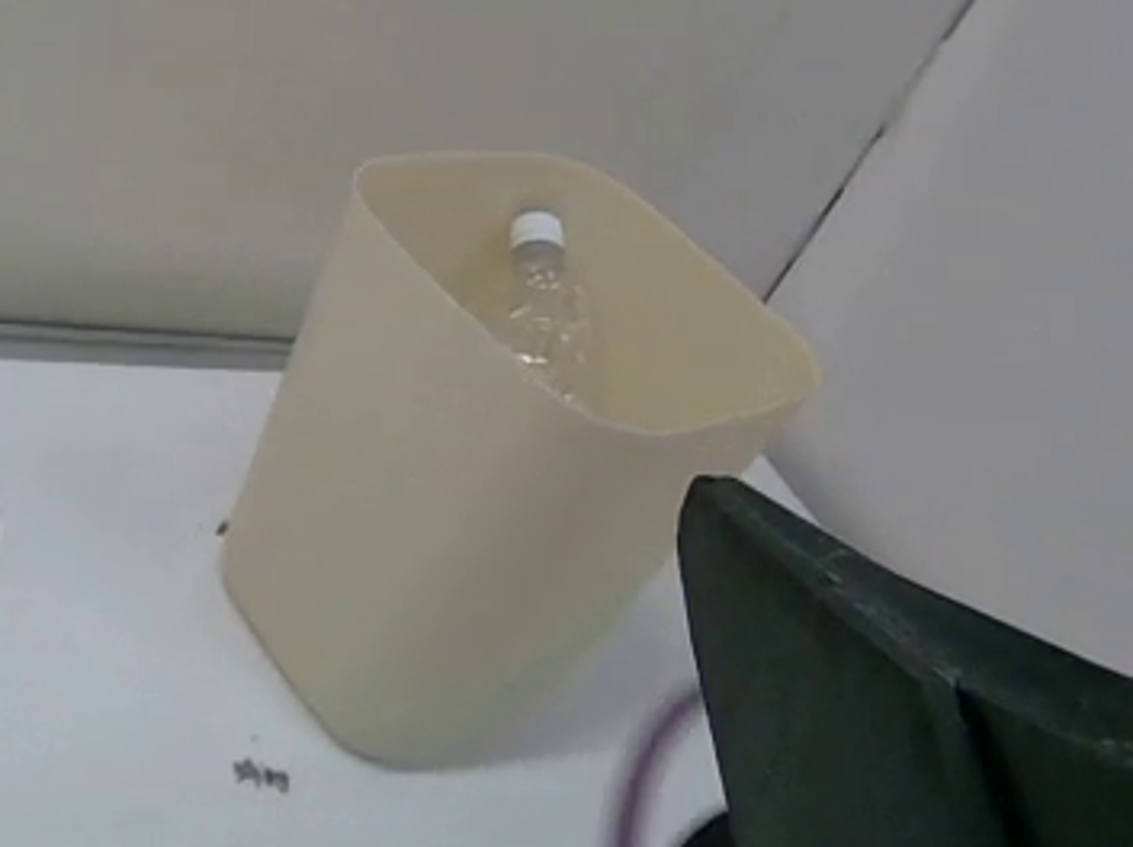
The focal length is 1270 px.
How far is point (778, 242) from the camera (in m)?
1.089
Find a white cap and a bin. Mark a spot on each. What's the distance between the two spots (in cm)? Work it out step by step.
White cap: pixel (534, 222), depth ≈ 71.0 cm
Bin: pixel (450, 527), depth ≈ 55.8 cm
Gap across the image ≈ 16.0 cm
Depth gap = 71.0 - 55.8 = 15.2 cm
Total distance = √(gap across the image² + depth gap²) = √(16.0² + 15.2²) = 22.1 cm
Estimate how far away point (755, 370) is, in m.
0.647
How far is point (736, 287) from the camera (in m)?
0.659
